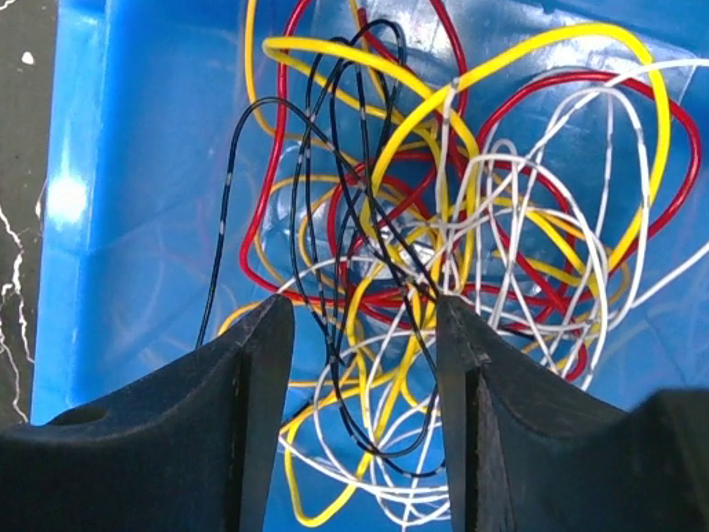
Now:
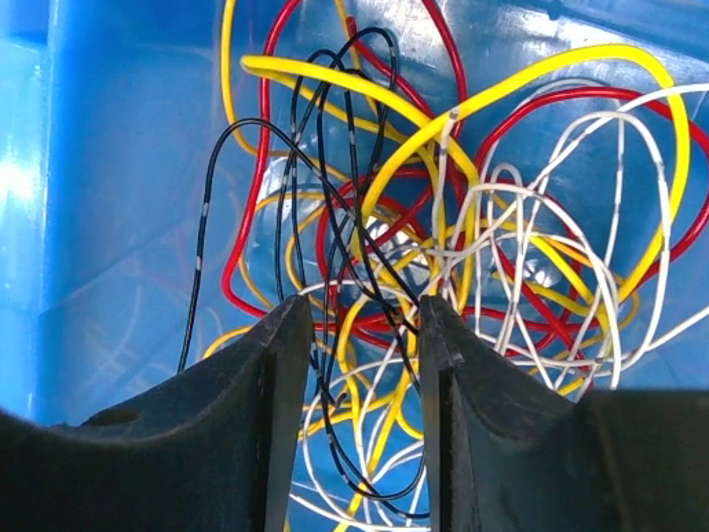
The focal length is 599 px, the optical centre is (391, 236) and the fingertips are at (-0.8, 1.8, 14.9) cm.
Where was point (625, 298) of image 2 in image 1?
[614, 267]
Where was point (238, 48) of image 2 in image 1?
[260, 35]
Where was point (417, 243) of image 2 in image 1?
[422, 222]
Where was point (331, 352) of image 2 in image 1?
[340, 326]
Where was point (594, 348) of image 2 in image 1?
[585, 312]
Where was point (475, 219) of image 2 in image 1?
[473, 194]
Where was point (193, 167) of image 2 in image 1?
[215, 147]
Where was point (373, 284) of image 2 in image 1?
[381, 260]
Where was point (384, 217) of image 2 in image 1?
[391, 197]
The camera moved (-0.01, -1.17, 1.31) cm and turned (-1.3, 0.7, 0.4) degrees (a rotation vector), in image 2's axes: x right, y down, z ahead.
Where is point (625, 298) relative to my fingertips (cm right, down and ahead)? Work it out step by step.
Match in image 1: (614, 267)
Lens distortion: small
Without the rotation = (614, 267) rotated by (1.3, -0.7, -0.4) degrees = (606, 252)
Disparity in y = 252 - 298 = -46 px
Pixels from centre = 252 - 236 = 16 px
Depth = (focal length × move down - pixels from centre × move ahead) / disparity = (599 × (-1.17) - 16 × 1.31) / (-46) = (-700.83 - 20.96) / (-46) = -721.79 / (-46) = 15.7 cm
Right of the camera = (x - centre x) × depth / focal length = (625 - 391) × 15.7 / 599 = 6.1 cm
Down from the camera = (y - centre y) × depth / focal length = (298 - 236) × 15.7 / 599 = 1.6 cm
From the fingertips = (right, down, depth) - fingertips = (6.1, 1.6, 15.7) - (-0.8, 1.8, 14.9) = (6.9, -0.2, 0.8) cm
Between the fingers? no
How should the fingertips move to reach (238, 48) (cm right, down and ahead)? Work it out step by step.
Match in image 1: (260, 35)
Lens distortion: small
Without the rotation = (260, 35) rotated by (1.3, -0.7, -0.4) degrees = (250, 20)
Disparity in y = 20 - 48 = -28 px
Pixels from centre = 20 - 236 = -216 px
Depth = (focal length × move down - pixels from centre × move ahead) / disparity = (599 × (-1.17) - (-216) × 1.31) / (-28) = (-700.83 - (-282.96)) / (-28) = -417.87 / (-28) = 14.9 cm
Right of the camera = (x - centre x) × depth / focal length = (238 - 391) × 14.9 / 599 = -3.8 cm
Down from the camera = (y - centre y) × depth / focal length = (48 - 236) × 14.9 / 599 = -4.7 cm
From the fingertips = (right, down, depth) - fingertips = (-3.8, -4.7, 14.9) - (-0.8, 1.8, 14.9) = (-3.0, -6.5, 0.0) cm
Between the fingers? no
